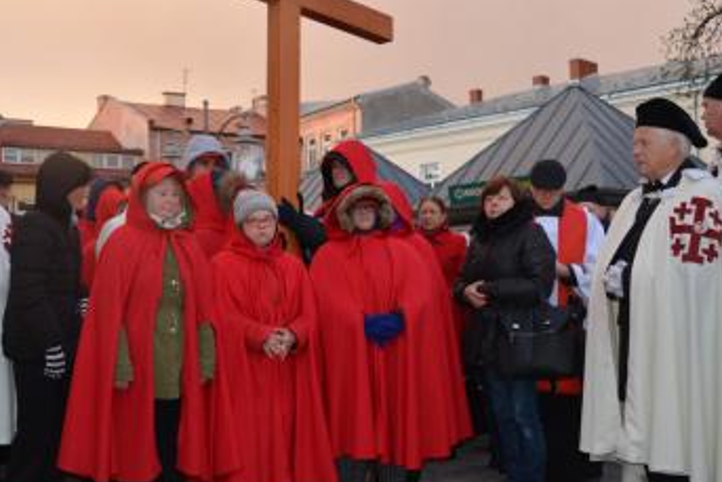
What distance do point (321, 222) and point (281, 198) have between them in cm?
34

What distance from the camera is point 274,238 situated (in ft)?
18.2

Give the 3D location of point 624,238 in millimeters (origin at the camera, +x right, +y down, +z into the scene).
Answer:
(1437, -15, 5544)

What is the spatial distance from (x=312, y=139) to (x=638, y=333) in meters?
50.6

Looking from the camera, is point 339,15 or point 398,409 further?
point 339,15

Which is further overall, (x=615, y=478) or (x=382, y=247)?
(x=615, y=478)

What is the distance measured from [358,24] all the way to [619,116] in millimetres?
13519

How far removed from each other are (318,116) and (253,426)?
50.8 meters

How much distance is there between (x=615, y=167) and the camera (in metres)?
18.0

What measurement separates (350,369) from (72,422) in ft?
5.21

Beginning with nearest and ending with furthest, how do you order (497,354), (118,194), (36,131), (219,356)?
1. (219,356)
2. (497,354)
3. (118,194)
4. (36,131)

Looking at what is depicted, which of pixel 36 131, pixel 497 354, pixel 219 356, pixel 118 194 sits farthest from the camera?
pixel 36 131

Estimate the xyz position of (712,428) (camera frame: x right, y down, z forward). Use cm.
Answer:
(171, 91, 500)

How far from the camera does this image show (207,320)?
5.26 meters

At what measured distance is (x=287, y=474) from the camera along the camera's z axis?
528 centimetres

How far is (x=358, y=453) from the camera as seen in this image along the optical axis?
5.47m

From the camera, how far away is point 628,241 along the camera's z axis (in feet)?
18.1

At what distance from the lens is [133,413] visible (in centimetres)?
498

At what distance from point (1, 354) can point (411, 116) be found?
160 feet

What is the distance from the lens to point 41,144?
194ft

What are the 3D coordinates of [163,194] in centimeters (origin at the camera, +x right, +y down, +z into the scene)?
(-107, -25, 519)

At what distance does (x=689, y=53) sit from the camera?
17.9 m

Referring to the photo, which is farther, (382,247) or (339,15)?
(339,15)
